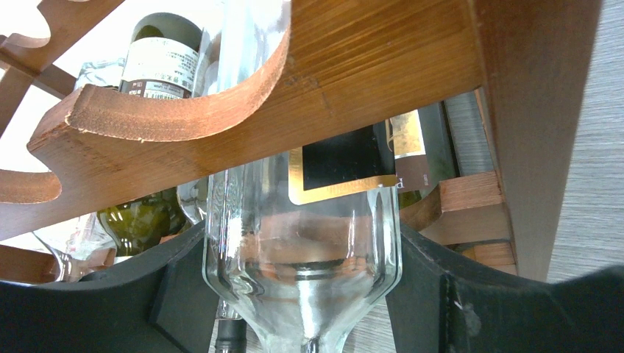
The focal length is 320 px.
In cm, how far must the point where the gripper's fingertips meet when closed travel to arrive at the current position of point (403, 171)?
10.4

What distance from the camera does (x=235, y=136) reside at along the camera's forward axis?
8.0cm

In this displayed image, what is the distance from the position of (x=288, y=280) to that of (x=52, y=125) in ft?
0.26

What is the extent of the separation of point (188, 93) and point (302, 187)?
214 mm

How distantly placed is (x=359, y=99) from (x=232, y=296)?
0.07 metres

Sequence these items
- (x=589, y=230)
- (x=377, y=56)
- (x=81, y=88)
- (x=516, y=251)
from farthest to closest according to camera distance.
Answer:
1. (x=589, y=230)
2. (x=516, y=251)
3. (x=81, y=88)
4. (x=377, y=56)

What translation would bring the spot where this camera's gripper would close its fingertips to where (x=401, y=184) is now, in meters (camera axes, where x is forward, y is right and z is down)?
(0.070, 0.067, -0.015)

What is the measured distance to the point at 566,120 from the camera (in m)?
0.07

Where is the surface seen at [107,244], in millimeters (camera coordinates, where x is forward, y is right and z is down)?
(272, -173, 55)

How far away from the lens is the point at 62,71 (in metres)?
0.36

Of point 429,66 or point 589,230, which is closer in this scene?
point 429,66

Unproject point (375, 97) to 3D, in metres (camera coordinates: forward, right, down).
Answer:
(0.065, 0.014, -0.017)

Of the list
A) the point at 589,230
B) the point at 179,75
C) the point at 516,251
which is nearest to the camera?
the point at 516,251

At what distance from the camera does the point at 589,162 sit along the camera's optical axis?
23.5 cm

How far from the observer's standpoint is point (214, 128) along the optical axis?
80 mm

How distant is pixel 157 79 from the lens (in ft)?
0.86

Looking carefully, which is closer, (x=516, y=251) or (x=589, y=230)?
(x=516, y=251)

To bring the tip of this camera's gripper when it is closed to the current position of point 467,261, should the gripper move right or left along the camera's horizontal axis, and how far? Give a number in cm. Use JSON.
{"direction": "right", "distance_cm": 4.8}

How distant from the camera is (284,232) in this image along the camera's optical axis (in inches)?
3.85

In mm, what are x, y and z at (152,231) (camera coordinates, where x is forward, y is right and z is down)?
(237, -116, 38)

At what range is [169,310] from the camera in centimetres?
8.6

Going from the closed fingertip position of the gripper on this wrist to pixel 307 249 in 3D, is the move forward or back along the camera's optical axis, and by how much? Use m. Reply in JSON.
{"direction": "back", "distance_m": 0.053}

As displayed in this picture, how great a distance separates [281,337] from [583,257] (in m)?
0.22

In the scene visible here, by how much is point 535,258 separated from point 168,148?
0.18m

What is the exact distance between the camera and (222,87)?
114 mm

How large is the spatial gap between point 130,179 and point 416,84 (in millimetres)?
91

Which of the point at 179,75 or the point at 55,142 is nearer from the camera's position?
the point at 55,142
